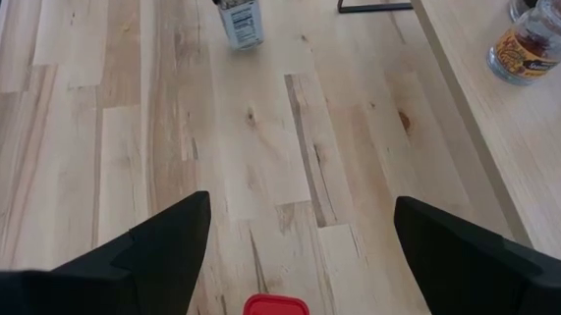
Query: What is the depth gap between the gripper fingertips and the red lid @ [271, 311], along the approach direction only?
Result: That'd be 0.076m.
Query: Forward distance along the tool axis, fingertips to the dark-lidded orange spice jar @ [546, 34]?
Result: Roughly 0.121m.
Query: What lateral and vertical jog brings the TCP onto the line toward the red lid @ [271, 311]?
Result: You'd go 0.013m to the left and 0.129m down.
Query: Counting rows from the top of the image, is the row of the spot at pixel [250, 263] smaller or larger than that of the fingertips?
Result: The row number is larger for the spot at pixel [250, 263].
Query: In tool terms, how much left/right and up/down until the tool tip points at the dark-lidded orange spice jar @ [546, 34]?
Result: The offset is 0.164m to the right and 0.056m up.
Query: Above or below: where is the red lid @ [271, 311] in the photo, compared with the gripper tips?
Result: The red lid @ [271, 311] appears below the gripper tips in the photo.
